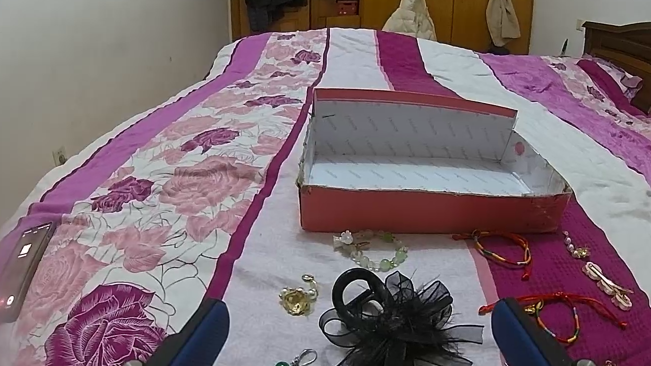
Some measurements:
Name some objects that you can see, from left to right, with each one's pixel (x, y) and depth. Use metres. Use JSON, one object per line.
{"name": "gold pendant", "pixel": [296, 301], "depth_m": 0.204}
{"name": "red cardboard box", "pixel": [390, 161], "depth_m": 0.380}
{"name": "red braided bracelet", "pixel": [532, 304], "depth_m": 0.200}

